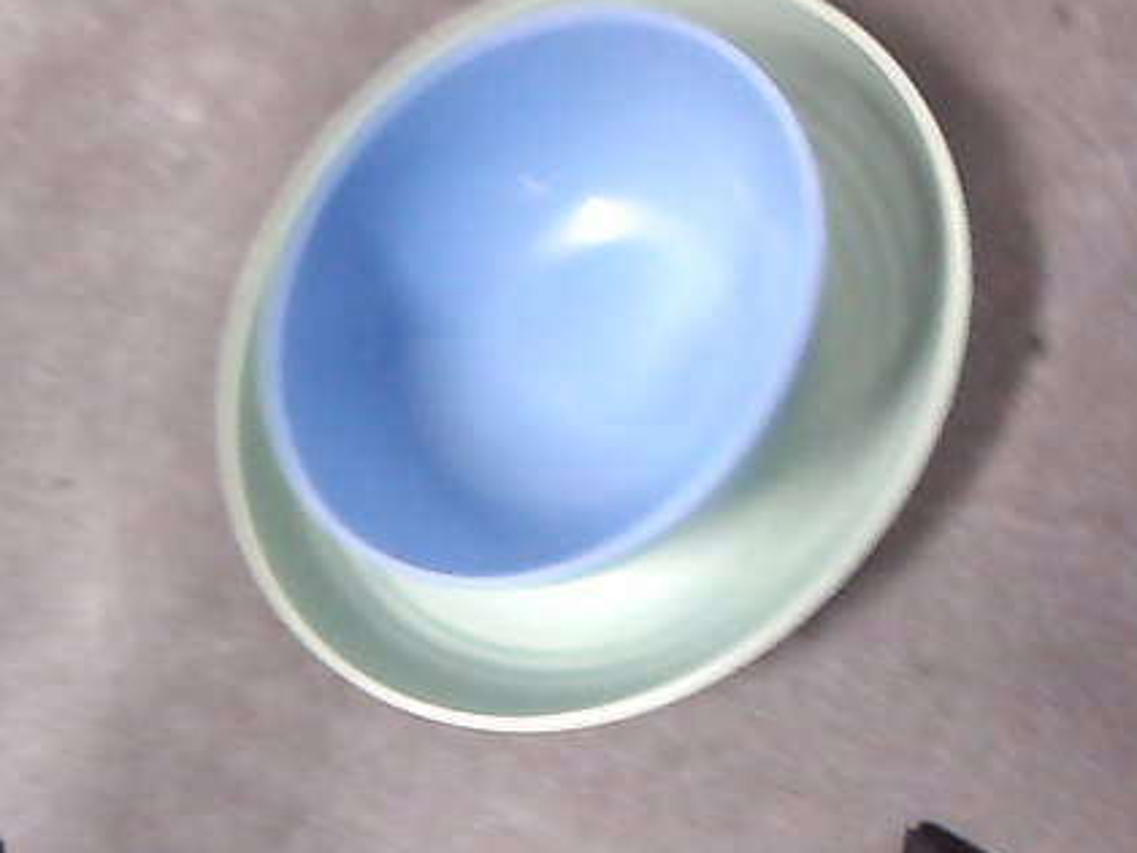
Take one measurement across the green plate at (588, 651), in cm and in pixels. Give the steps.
Physical span ≈ 19.7 cm
Edges: (354, 680), (834, 8)
Apparent span = √((834 - 354)² + (680 - 8)²) = 826 px
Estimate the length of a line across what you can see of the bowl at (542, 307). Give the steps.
Physical span ≈ 13.6 cm
Edges: (409, 570), (683, 20)
Apparent span = √((683 - 409)² + (570 - 20)²) = 614 px
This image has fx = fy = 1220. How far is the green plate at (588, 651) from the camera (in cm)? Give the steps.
Distance = focal length × physical span / apparent span = 1220 × 19.7 / 826 = 29.1 cm
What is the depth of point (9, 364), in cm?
44.0
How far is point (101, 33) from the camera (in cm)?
45.1
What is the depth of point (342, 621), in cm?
32.5
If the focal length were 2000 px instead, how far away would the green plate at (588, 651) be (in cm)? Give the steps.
Distance = focal length × physical span / apparent span = 2000 × 19.7 / 826 = 47.7 cm
